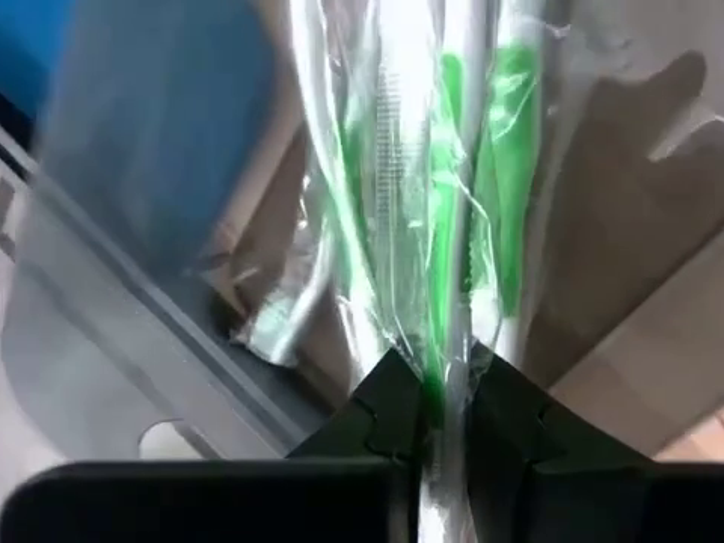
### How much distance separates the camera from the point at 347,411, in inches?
2.8

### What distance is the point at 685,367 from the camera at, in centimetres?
13.7

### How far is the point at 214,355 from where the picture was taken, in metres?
0.195

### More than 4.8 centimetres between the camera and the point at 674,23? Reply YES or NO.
YES

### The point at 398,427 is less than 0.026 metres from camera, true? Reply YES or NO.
NO

